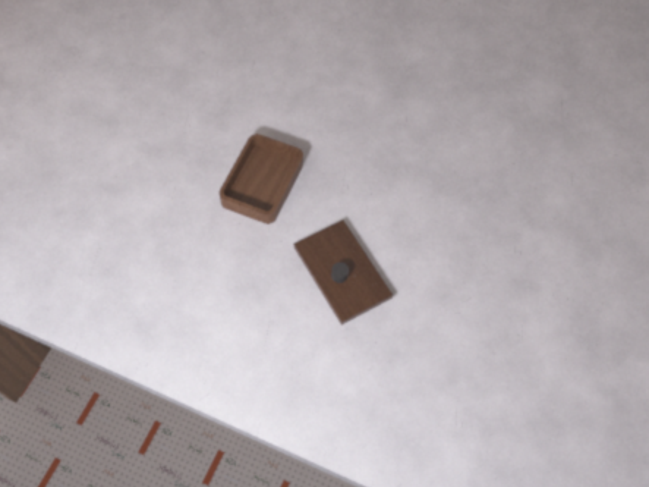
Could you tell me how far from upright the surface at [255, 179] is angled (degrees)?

90

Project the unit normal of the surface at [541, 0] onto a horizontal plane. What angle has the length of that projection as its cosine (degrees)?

90

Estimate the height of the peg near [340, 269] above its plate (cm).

1.6

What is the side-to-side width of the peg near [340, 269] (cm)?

2.1

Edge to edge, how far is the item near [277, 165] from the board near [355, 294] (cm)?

4.5

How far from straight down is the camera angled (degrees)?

28

